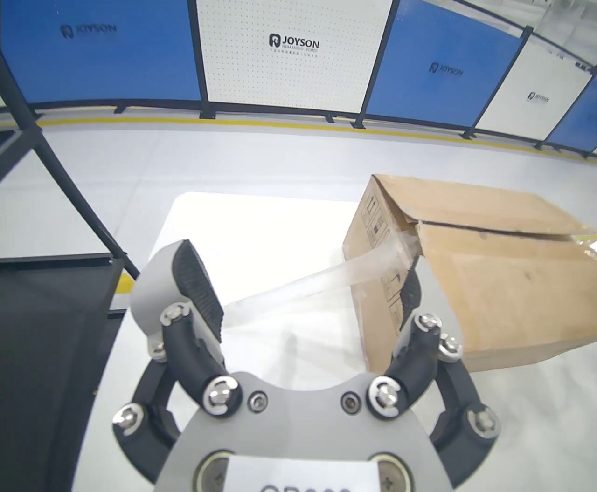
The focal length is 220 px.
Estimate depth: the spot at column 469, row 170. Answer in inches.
Approx. 77.8 in.

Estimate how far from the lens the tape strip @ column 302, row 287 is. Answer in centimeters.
Approx. 27.3 cm.

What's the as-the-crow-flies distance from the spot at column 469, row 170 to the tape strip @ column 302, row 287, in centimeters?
Approx. 240.8 cm.

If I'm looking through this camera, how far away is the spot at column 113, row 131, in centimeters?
Approx. 174.1 cm.

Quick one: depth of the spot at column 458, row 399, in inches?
Approx. 2.7 in.

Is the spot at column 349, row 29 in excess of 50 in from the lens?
Yes.

